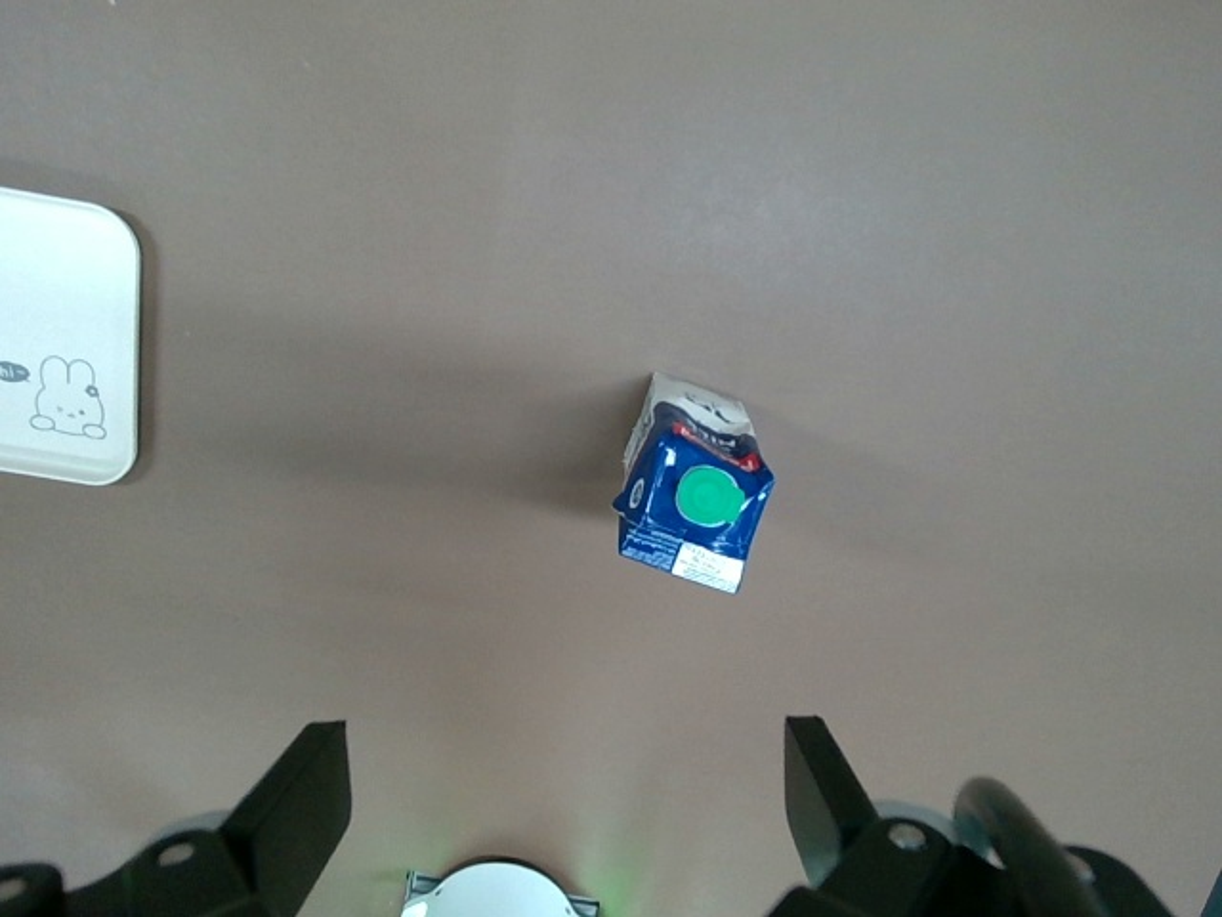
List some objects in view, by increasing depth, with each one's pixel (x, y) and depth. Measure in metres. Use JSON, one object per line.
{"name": "blue milk carton", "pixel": [697, 482], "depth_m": 0.398}
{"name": "white plastic tray", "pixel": [69, 270], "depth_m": 0.554}

